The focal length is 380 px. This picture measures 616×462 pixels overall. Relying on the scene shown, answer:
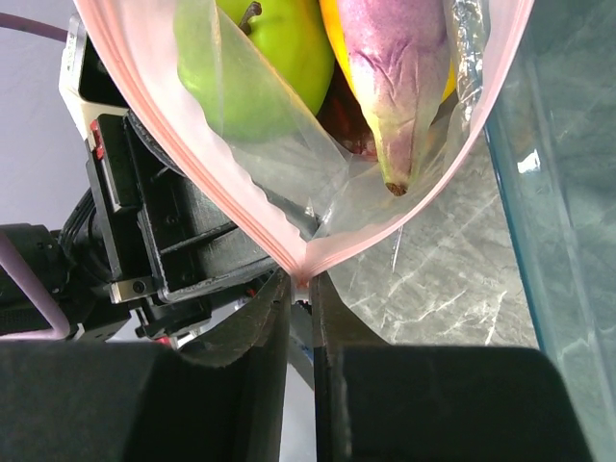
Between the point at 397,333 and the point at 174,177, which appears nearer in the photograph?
the point at 174,177

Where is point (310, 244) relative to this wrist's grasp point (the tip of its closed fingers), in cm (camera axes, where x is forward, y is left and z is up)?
(-0.6, -0.3, 1.2)

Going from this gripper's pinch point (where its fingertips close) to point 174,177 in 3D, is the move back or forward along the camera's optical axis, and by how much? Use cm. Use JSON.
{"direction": "forward", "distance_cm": 4.7}

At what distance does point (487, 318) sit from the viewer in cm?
22.4

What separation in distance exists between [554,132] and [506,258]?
6.9 centimetres

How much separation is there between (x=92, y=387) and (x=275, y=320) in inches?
2.43

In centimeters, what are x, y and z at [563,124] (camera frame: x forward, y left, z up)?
(15.8, -10.5, 4.4)

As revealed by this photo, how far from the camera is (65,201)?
0.620m

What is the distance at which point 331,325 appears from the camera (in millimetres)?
87

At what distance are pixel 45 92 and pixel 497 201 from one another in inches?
24.33

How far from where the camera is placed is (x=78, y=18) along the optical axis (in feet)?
0.618

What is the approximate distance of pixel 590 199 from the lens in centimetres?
15.9

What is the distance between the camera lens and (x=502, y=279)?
0.207 m

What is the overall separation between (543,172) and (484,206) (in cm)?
3.6

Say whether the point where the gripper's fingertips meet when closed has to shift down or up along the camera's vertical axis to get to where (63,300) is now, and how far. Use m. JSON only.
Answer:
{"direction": "down", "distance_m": 0.028}

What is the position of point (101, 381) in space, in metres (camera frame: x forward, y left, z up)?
(0.032, 0.018, -0.013)

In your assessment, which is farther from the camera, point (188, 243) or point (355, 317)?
point (188, 243)

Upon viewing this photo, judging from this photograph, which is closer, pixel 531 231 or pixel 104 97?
pixel 531 231

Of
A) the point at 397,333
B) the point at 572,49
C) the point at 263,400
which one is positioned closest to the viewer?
the point at 263,400

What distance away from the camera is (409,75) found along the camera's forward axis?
112mm

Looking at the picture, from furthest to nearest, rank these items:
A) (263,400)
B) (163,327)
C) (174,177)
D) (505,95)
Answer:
(163,327)
(174,177)
(505,95)
(263,400)

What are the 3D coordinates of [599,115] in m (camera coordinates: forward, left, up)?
(0.147, -0.112, 0.045)

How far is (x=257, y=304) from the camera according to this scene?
102 mm

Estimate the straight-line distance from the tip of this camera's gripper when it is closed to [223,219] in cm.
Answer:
5.1

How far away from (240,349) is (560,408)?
53 millimetres

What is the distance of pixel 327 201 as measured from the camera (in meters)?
0.152
